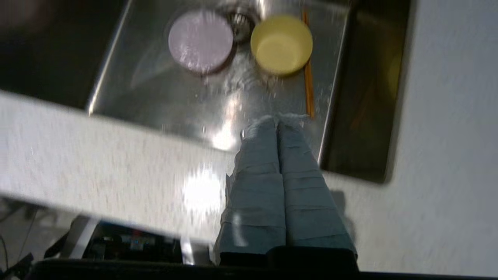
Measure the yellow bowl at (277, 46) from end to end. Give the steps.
Real span ≈ 11.9 cm
Edges: (255, 58), (309, 30)
Span in pixels = √((309 - 255)² + (58 - 30)²) = 61 px
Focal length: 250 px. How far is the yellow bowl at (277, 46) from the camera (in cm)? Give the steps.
Distance from the camera = focal length × real span / span in pixels = 250 × 11.9 / 61 = 48.8 cm
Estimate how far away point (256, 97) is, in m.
0.500
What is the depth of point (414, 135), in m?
0.276
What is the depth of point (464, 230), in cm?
25.5
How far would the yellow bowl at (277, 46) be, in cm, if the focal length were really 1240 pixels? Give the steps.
Distance from the camera = focal length × real span / span in pixels = 1240 × 11.9 / 61 = 241.9 cm
